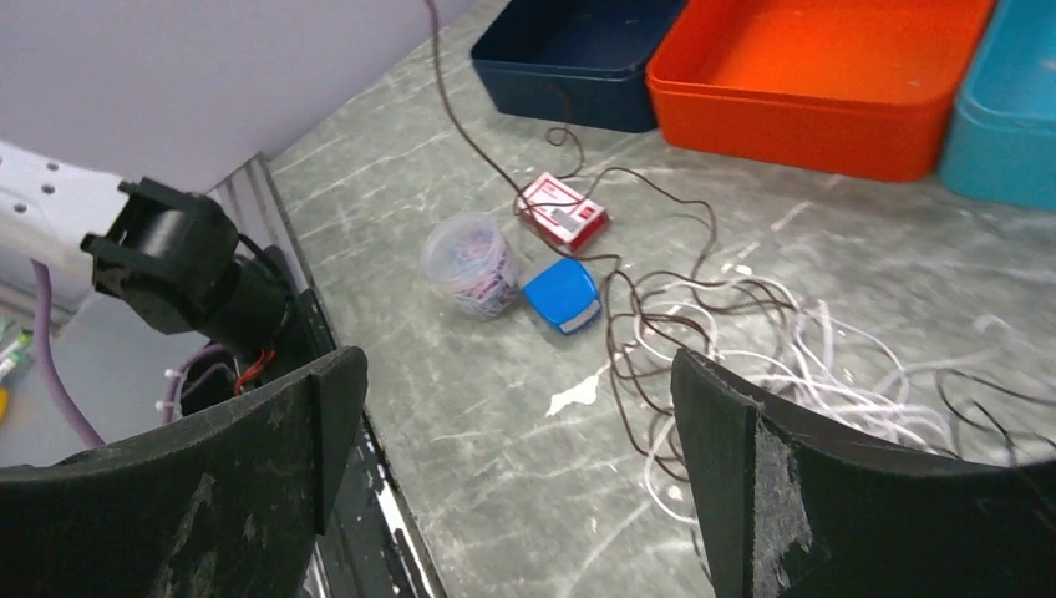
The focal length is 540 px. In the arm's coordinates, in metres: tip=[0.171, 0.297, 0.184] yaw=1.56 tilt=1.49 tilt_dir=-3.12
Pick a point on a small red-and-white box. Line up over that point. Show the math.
Small red-and-white box: at (569, 217)
Spot straight below the gripper: (647, 514)
Error right in the image: about -0.030 m
Error up in the image: about 0.203 m
Image right, in the arm's axes = (cos(yaw), sin(yaw)) = (cos(1.56), sin(1.56)) = (0.011, 1.000)
Image up, in the arm's axes = (-sin(yaw), cos(yaw)) = (-1.000, 0.011)
Move = error right * image right + error up * image up = -0.030 * (0.011, 1.000) + 0.203 * (-1.000, 0.011) = (-0.203, -0.028) m
Goal = tip + move = (0.171, 0.297) + (-0.203, -0.028) = (-0.032, 0.269) m
Length of the move = sqrt((-0.203)^2 + (-0.028)^2) = 0.205 m
Lined up already (within 0.02 m)? 0.205 >= 0.02, so no
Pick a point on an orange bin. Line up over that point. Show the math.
Orange bin: at (760, 56)
Spot straight below the gripper: (647, 514)
Error right in the image: about 0.130 m
Error up in the image: about 0.331 m
Image right, in the arm's axes = (cos(yaw), sin(yaw)) = (cos(1.56), sin(1.56)) = (0.011, 1.000)
Image up, in the arm's axes = (-sin(yaw), cos(yaw)) = (-1.000, 0.011)
Move = error right * image right + error up * image up = 0.130 * (0.011, 1.000) + 0.331 * (-1.000, 0.011) = (-0.330, 0.134) m
Goal = tip + move = (0.171, 0.297) + (-0.330, 0.134) = (-0.159, 0.431) m
Length of the move = sqrt((-0.330)^2 + 0.134^2) = 0.356 m
Lined up already (within 0.02 m)? 0.356 >= 0.02, so no
